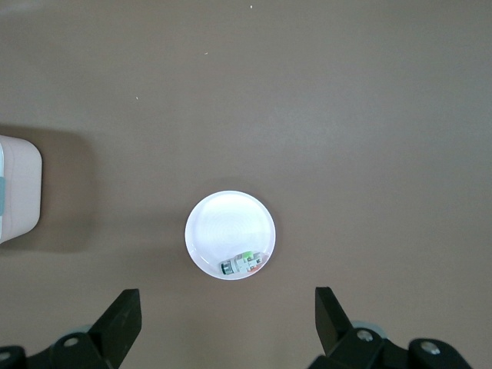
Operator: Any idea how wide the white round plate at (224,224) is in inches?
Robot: The span of the white round plate at (224,224) from edge to edge is 7.2 inches.
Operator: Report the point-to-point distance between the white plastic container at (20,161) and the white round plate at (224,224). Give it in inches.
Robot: The segment joining the white plastic container at (20,161) and the white round plate at (224,224) has a length of 15.7 inches.
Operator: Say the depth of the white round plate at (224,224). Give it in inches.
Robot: The camera sees the white round plate at (224,224) at a depth of 24.3 inches.
